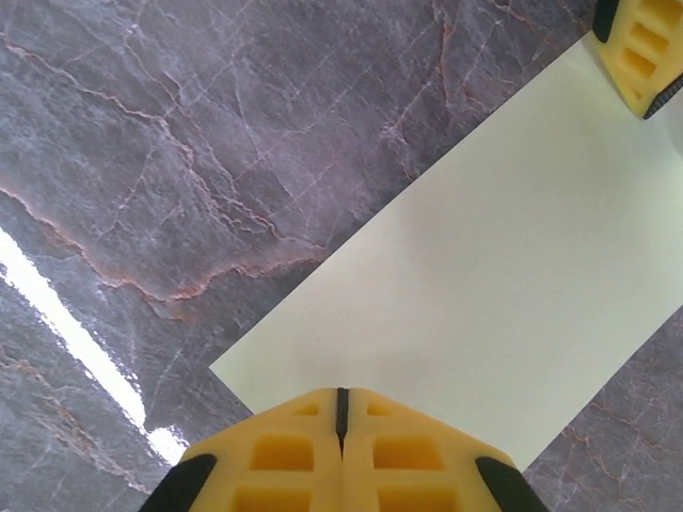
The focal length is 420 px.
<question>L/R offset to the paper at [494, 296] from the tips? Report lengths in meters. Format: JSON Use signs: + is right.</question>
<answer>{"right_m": 0.048}</answer>
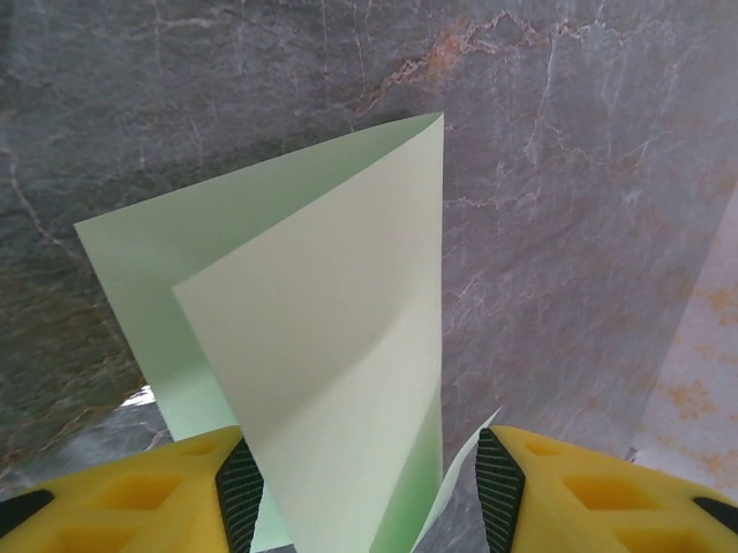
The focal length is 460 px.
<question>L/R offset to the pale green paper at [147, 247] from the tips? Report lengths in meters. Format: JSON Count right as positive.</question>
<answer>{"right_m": -0.043}</answer>
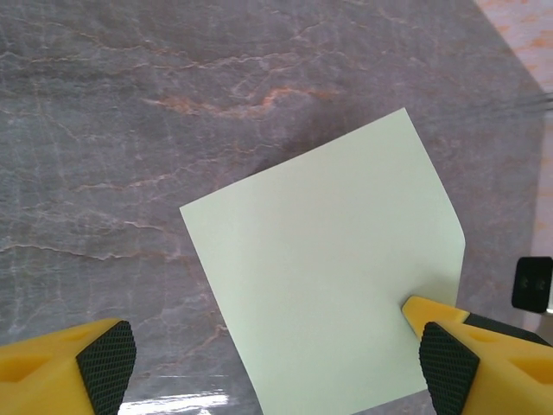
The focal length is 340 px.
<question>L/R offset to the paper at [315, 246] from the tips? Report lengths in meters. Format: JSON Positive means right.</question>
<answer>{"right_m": 0.028}</answer>
